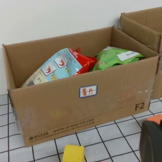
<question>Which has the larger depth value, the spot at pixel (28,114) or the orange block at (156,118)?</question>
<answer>orange block at (156,118)</answer>
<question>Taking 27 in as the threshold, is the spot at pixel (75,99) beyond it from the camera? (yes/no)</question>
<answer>No</answer>
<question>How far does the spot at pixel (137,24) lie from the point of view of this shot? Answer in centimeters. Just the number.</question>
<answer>50.3</answer>
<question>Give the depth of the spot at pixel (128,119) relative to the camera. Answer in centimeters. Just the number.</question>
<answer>49.5</answer>
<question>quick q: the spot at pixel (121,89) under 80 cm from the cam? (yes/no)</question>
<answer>Yes</answer>
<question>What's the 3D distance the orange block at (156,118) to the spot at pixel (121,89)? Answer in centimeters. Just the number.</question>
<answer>10.0</answer>
